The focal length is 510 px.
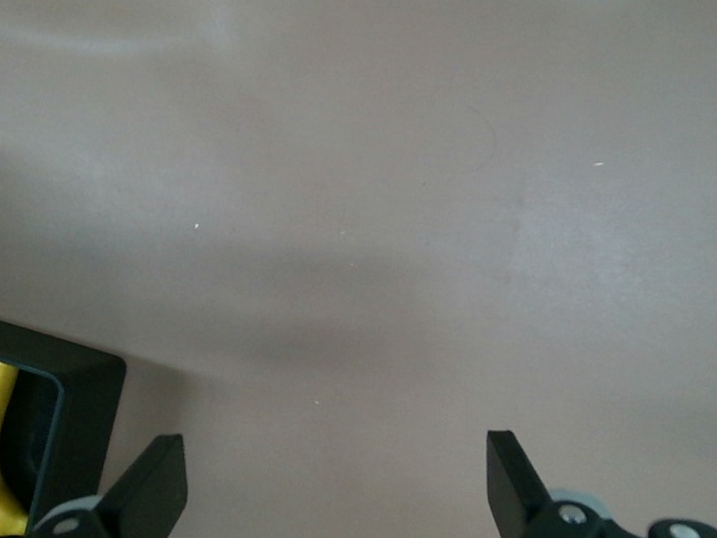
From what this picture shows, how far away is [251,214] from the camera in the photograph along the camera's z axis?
474mm

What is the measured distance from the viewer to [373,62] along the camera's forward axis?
17.94 inches

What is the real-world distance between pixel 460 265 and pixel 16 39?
48.5 centimetres

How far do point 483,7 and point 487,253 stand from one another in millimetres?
218

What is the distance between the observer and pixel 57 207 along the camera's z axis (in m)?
0.50

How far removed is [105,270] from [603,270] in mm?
456

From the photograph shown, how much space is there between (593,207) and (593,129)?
6.7 cm

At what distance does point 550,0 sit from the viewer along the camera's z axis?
43.3 cm

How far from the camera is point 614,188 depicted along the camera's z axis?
1.410 ft

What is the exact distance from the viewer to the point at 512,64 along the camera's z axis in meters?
0.44

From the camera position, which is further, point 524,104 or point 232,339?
point 232,339

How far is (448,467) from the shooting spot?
454mm

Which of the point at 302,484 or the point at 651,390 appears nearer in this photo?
the point at 651,390

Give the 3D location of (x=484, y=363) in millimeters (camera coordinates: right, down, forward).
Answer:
(110, 83, 448)

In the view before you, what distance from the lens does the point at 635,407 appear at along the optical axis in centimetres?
43.1

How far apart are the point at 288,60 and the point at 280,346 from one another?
0.26 m

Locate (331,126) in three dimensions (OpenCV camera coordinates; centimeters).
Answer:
(-2.4, -12.9, 46.2)

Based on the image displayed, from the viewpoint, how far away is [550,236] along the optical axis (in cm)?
43.8

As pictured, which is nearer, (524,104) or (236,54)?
(524,104)

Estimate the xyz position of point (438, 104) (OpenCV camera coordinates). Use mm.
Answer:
(71, -146, 449)

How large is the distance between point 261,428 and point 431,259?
0.721 feet
